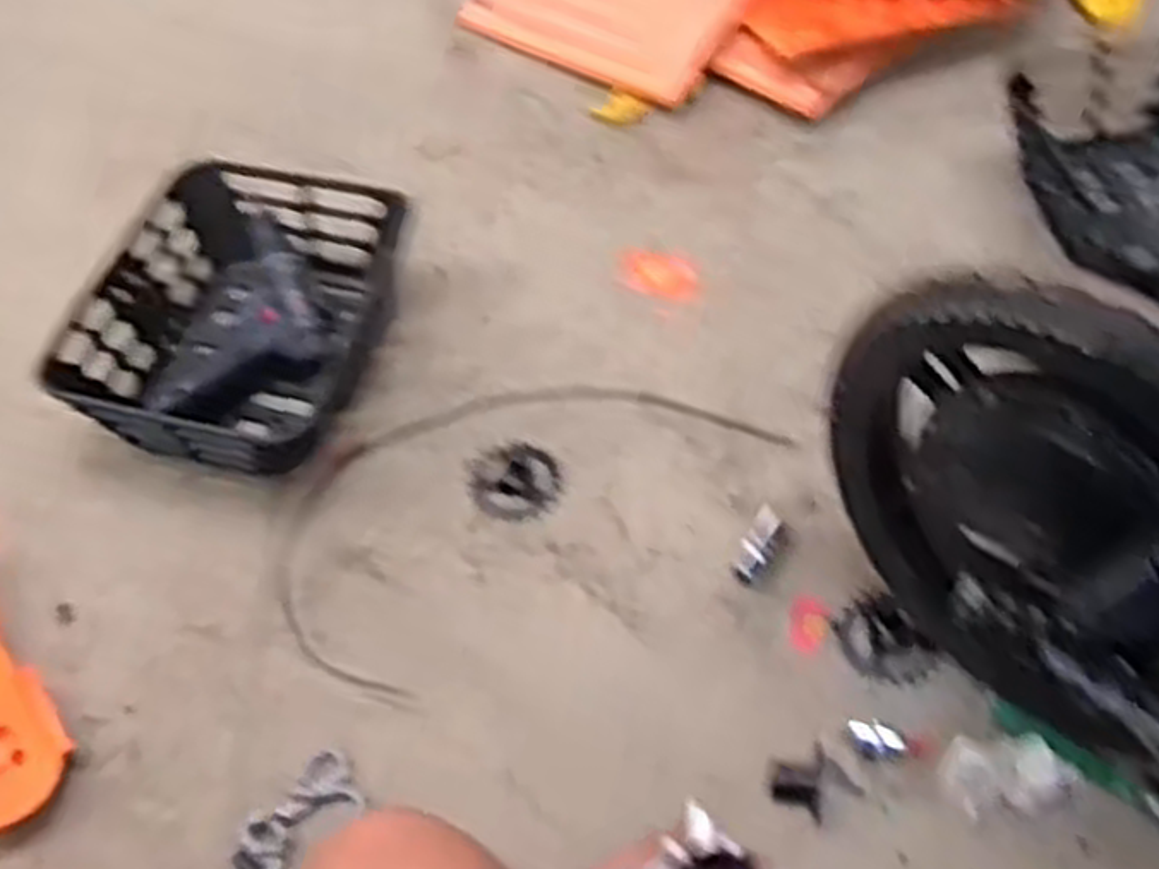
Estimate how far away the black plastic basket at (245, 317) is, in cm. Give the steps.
Opposite edges: (321, 175), (152, 452)
Actual size ≈ 31.9 cm
Size in the image = sqrt((321 - 152)^2 + (452 - 175)^2) = 324 px
Focal length ≈ 1260 px
Depth = focal length * actual size / size in the image = 1260 * 31.9 / 324 = 124.1 cm
